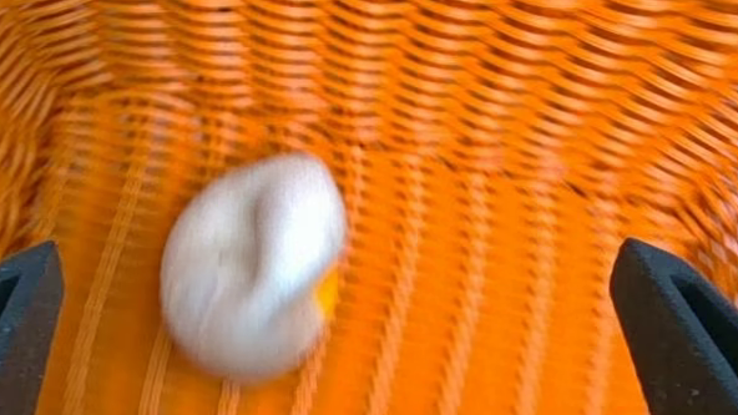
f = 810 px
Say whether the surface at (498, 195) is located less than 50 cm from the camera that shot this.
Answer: Yes
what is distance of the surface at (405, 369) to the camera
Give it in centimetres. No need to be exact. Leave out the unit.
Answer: 26
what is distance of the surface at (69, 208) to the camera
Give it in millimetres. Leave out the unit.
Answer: 252
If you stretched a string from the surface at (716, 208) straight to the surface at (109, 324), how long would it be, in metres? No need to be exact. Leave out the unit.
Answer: 0.20
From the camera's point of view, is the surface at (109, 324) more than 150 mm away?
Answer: Yes
